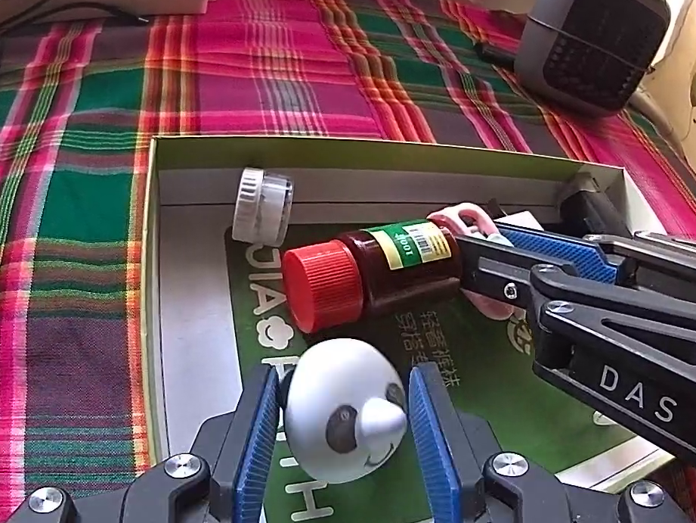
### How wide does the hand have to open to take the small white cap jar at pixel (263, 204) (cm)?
1.9 centimeters

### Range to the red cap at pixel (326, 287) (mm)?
139 millimeters

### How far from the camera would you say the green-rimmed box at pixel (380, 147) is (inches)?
7.1 inches

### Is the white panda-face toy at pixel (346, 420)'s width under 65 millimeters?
yes

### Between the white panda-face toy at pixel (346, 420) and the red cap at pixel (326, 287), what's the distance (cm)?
4.5 centimeters

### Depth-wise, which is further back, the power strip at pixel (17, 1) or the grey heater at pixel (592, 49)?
the grey heater

